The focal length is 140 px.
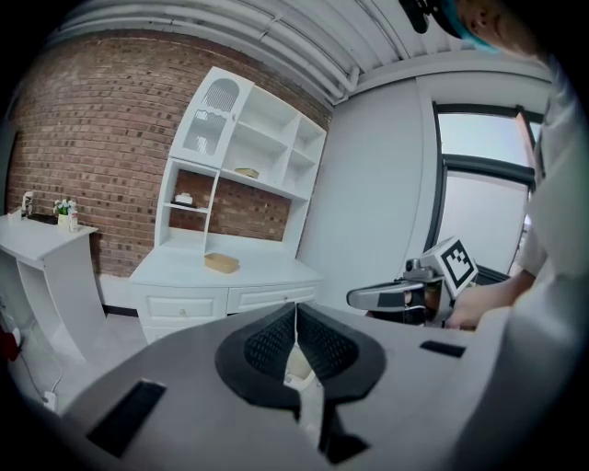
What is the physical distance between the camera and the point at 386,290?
0.16m

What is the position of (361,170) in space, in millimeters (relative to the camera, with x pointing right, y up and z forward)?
(618, 593, 1156)

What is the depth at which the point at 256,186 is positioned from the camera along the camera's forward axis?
104.9 centimetres

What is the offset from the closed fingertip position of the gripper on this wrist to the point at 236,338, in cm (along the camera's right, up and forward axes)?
(-3.4, 0.6, -5.8)

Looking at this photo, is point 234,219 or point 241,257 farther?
point 234,219

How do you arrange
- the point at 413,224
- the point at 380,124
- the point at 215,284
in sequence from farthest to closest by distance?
the point at 380,124 → the point at 413,224 → the point at 215,284

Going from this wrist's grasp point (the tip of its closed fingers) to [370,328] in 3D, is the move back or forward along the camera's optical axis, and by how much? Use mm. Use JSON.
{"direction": "back", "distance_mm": 50}

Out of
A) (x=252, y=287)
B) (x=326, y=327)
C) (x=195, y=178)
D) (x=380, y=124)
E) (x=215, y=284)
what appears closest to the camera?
(x=326, y=327)

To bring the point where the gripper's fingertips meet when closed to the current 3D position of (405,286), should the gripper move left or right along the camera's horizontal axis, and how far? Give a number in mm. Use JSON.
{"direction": "right", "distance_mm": 146}

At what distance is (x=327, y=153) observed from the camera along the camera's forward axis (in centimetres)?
154.1

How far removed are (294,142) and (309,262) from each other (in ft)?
4.11

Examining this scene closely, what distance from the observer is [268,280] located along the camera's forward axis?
68.6 centimetres

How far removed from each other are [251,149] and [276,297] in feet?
3.65

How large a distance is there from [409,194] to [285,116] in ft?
3.78

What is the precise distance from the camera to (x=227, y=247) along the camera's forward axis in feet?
3.25

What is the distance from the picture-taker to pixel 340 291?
45.10 inches

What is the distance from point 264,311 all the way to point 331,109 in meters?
2.34

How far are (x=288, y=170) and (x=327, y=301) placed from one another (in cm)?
129.2

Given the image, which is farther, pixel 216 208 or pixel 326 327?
pixel 216 208

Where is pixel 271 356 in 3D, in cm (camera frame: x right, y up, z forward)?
(-1.3, -7.3, 6.7)

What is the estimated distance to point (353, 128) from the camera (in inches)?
49.49

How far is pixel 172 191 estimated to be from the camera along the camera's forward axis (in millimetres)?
707

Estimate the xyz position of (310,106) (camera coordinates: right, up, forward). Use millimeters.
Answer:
(194, 1550, 1324)

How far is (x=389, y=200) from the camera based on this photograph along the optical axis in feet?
3.06

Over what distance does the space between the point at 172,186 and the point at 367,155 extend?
1569mm

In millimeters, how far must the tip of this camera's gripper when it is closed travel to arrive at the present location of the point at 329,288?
1257

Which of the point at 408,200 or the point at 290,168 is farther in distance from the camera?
the point at 290,168
